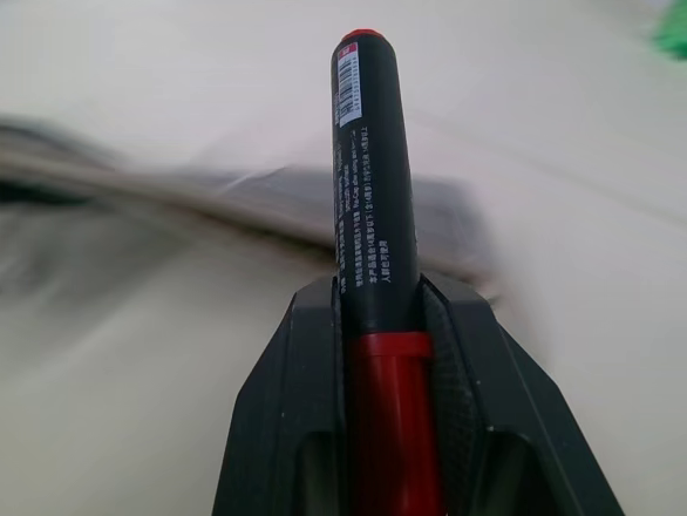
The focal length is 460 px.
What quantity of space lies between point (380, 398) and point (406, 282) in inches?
0.87

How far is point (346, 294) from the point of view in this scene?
8.6 centimetres

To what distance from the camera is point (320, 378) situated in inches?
2.45

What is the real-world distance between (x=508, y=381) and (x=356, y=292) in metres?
0.032

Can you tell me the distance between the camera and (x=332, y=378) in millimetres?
62

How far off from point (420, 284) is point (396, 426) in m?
0.028

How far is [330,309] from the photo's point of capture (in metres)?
0.077

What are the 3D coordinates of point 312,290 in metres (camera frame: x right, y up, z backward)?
(-0.006, -0.006, -0.086)

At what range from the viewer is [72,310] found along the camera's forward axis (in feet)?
0.627

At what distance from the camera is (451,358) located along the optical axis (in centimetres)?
6.7

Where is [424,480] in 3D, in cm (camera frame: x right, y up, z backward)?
(1.2, -3.3, -6.9)

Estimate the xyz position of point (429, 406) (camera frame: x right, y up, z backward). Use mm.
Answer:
(14, -23, -73)

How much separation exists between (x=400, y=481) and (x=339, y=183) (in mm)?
59

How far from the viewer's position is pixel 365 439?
72 mm

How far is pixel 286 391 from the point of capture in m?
0.061

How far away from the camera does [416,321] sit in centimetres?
8.1

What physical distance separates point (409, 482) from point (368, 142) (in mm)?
66
